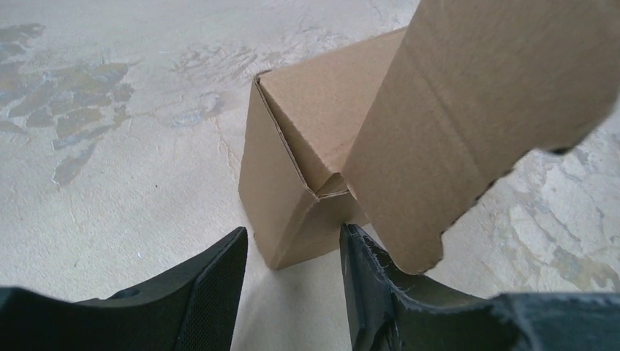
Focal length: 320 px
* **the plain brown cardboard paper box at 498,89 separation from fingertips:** 10.9 centimeters
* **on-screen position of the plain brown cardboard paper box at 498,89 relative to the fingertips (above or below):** above
